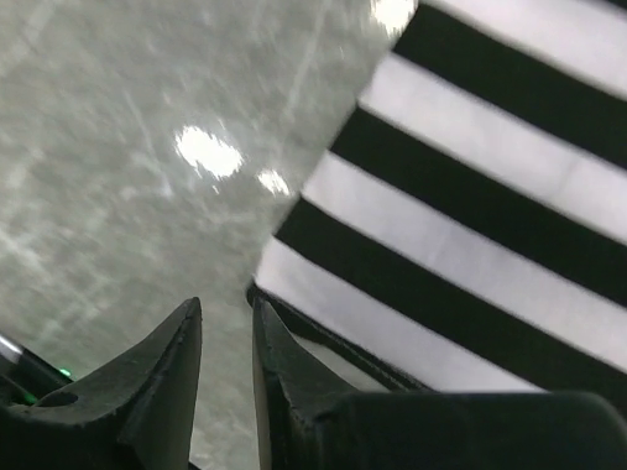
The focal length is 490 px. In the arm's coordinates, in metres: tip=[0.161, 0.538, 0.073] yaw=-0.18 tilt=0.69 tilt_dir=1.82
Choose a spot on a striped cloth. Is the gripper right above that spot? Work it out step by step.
Striped cloth: at (450, 251)
Spot straight below the gripper: (274, 265)
Offset right in the picture ≈ 0.066 m
Offset up in the picture ≈ 0.010 m
Picture right, in the arm's axes = (cos(yaw), sin(yaw)) = (cos(-0.18), sin(-0.18)) = (0.984, -0.179)
Picture up, in the arm's axes = (-sin(yaw), cos(yaw)) = (0.179, 0.984)
Move = offset right · picture right + offset up · picture up = 0.066 · (0.984, -0.179) + 0.010 · (0.179, 0.984) = (0.067, -0.002) m
New position = tip + move = (0.161, 0.538) + (0.067, -0.002) = (0.228, 0.536) m
Distance to move = √(0.067² + (-0.002)²) = 0.067 m
Lined up (within 0.02 m)? 0.067 ≥ 0.02, so no
